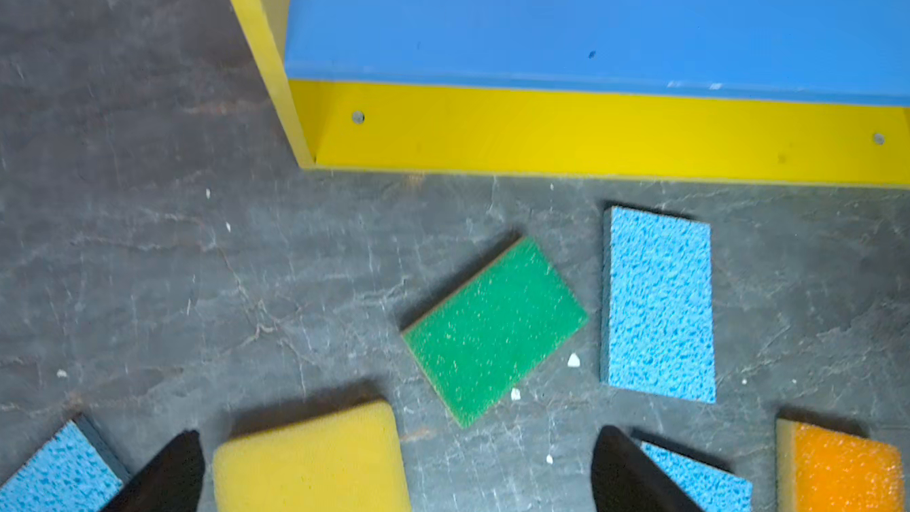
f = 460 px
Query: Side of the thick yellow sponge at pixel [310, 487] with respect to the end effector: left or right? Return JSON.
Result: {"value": "left"}
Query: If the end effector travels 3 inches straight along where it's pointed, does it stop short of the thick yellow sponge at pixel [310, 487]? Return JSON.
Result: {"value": true}
